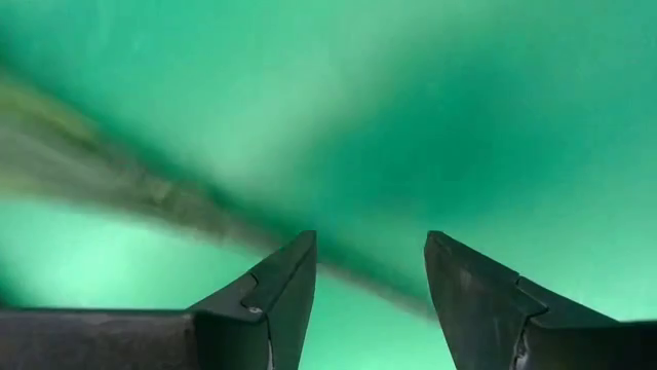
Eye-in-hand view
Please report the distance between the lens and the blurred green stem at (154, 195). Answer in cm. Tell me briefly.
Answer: Somewhere near 13.5 cm.
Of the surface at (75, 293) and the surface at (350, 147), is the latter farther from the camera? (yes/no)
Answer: No
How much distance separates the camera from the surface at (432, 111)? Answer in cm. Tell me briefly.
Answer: 10.5 cm, roughly.
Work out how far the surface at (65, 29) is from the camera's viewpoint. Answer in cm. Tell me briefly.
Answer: Estimated at 11.8 cm.
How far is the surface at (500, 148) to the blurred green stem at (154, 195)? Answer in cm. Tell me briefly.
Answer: That's roughly 13.0 cm.
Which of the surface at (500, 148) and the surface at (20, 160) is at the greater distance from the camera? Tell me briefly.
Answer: The surface at (20, 160) sits farther back.
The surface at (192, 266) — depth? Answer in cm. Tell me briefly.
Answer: I'd say 14.3 cm.
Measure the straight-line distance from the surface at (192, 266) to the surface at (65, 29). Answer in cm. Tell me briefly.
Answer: Roughly 10.1 cm.
